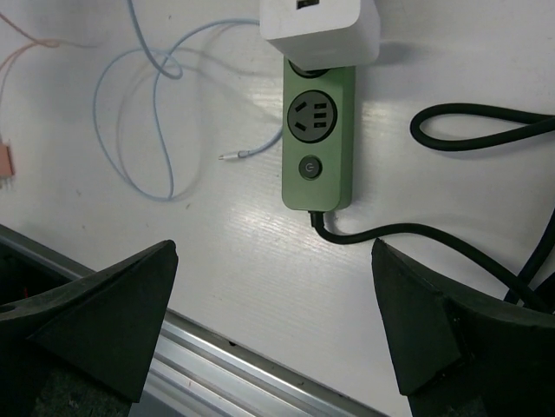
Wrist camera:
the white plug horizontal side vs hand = right
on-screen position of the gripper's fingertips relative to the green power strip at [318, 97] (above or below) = below
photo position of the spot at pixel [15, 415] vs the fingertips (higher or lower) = lower
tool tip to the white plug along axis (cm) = 9
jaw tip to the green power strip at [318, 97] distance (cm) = 13
